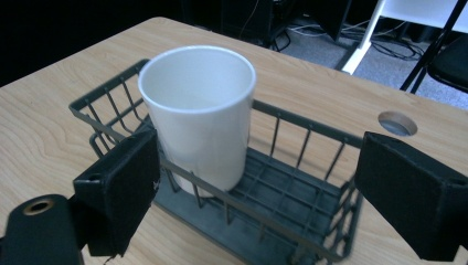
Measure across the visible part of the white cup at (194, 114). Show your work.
Real size ~ 6.2 cm
Edges: (149, 109), (248, 122)
Size in the image = sqrt((248 - 149)**2 + (122 - 109)**2) = 100 px
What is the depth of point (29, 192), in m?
0.260
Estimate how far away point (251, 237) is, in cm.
21.0
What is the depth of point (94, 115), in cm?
22.1
